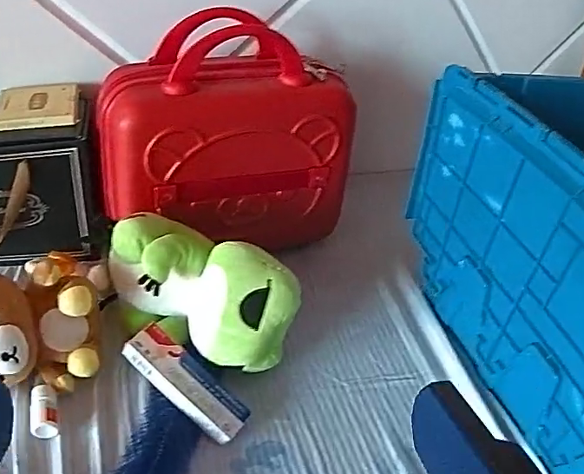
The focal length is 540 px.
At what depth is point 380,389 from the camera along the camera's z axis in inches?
22.16

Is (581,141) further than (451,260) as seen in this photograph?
Yes

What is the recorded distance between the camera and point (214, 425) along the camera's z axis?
0.472 m

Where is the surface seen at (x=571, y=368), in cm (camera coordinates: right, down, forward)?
(23.9, 10.8, 39.7)

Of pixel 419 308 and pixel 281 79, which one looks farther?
pixel 419 308

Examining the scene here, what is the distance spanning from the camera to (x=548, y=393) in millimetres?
420

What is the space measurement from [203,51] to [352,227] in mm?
357

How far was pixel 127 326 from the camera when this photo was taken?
1.810 ft

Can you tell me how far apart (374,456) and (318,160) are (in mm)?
335

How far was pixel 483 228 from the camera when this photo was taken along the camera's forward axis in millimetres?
486

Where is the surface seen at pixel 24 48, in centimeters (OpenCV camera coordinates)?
(-32.6, -23.9, 57.4)

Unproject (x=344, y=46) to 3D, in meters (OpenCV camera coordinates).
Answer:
(0.082, -0.275, 0.741)

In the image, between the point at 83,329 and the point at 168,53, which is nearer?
the point at 83,329

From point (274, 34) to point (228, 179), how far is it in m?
0.168

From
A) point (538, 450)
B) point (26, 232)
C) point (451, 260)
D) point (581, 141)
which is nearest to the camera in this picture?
point (538, 450)

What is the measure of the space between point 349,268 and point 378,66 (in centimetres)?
31.6

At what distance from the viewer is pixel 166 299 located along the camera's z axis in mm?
516

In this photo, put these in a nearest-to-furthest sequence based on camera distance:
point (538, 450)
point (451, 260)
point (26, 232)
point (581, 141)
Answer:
1. point (538, 450)
2. point (451, 260)
3. point (26, 232)
4. point (581, 141)

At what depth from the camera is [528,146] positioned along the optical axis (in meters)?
0.423

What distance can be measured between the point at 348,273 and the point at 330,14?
14.10 inches

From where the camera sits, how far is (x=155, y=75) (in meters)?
0.541

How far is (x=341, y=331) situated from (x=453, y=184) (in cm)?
21.7

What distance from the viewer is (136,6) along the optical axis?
0.600 m
